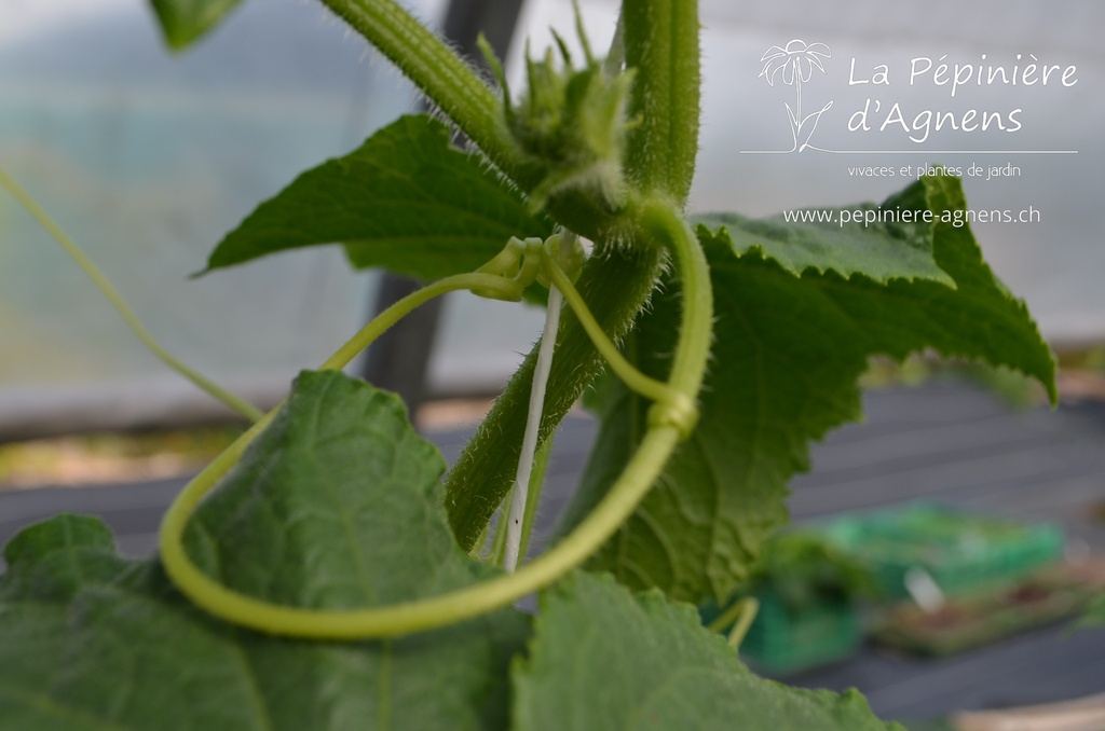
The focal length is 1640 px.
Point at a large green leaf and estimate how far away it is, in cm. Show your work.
Pixel: (785, 394)
Endpoints: (592, 559), (973, 240)
Size in pixels = sqrt((973 - 592)^2 + (559 - 240)^2) = 497 px
Actual size ≈ 9.3 cm
Depth = focal length * actual size / size in pixels = 1640 * 9.3 / 497 = 30.7 cm
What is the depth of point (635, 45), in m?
0.240
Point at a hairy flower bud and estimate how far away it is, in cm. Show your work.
Pixel: (571, 125)
Endpoints: (547, 52), (611, 209)
Size in pixels = sqrt((611 - 547)^2 + (209 - 52)^2) = 170 px
Actual size ≈ 2.2 cm
Depth = focal length * actual size / size in pixels = 1640 * 2.2 / 170 = 21.2 cm
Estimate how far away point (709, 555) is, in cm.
31.8
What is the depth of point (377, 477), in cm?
21.3
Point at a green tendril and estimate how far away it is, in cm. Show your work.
Pixel: (531, 571)
Endpoints: (226, 620), (711, 319)
Size in pixels = sqrt((711 - 226)^2 + (620 - 319)^2) = 571 px
Actual size ≈ 6.9 cm
Depth = focal length * actual size / size in pixels = 1640 * 6.9 / 571 = 19.8 cm
